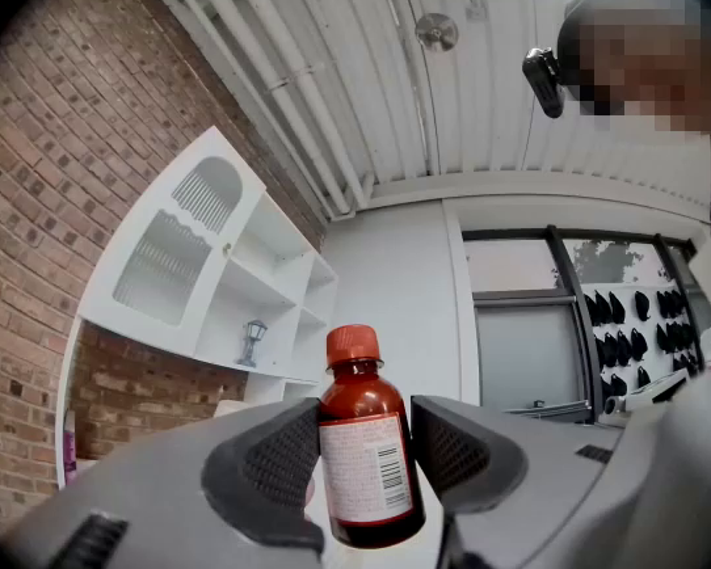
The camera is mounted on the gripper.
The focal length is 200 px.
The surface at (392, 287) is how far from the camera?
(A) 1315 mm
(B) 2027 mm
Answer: A
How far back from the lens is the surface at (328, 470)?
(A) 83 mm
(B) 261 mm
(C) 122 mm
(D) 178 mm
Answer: A
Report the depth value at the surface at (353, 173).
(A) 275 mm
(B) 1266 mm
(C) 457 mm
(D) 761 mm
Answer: B
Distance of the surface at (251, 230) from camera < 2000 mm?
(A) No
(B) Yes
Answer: B
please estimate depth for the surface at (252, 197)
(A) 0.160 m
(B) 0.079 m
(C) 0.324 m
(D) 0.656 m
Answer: D
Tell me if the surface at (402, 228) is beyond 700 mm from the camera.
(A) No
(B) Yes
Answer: B
